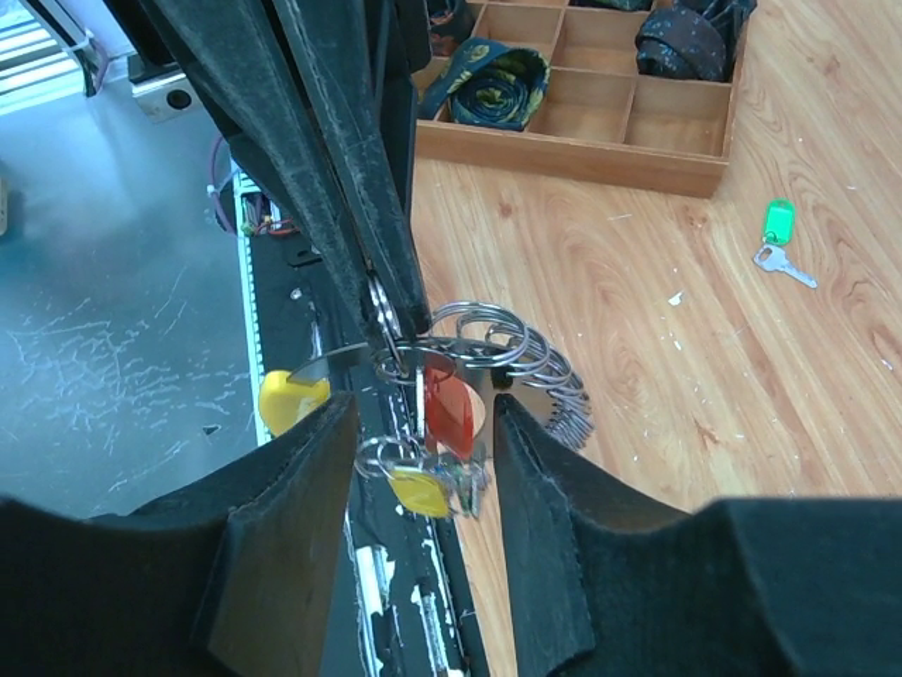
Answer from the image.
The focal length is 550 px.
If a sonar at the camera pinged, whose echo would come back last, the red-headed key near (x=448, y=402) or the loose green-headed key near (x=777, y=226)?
the loose green-headed key
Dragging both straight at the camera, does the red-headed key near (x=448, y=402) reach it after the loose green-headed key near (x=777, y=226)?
no
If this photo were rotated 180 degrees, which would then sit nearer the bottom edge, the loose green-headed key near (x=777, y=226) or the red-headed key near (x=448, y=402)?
the loose green-headed key
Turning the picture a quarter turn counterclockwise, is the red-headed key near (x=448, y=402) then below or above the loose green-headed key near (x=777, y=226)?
below
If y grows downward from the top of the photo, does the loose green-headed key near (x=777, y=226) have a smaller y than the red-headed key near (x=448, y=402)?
yes
